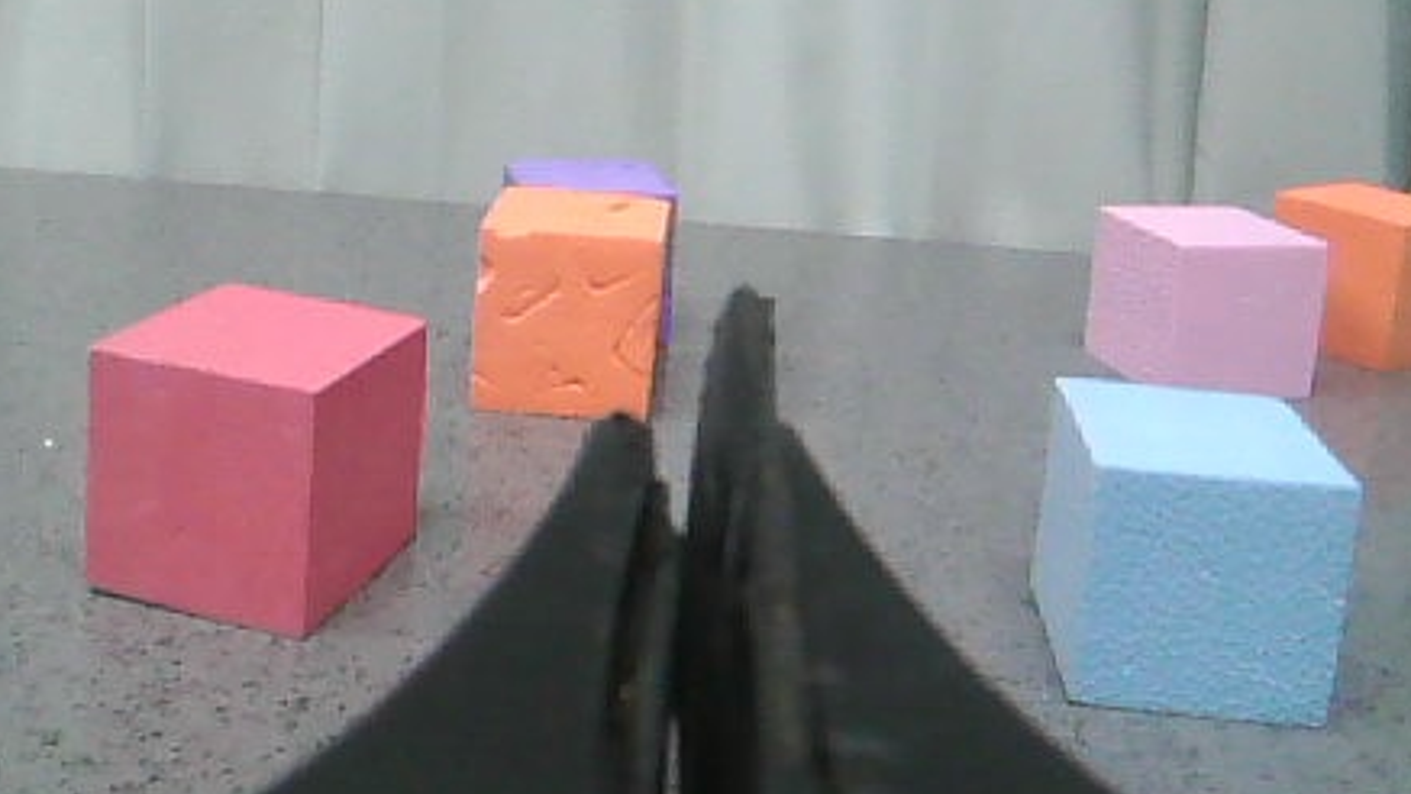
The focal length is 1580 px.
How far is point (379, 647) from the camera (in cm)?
37.2
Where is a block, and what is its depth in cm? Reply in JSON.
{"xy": [259, 417], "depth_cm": 36.5}
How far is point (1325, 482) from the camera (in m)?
0.36
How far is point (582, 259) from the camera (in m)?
0.51
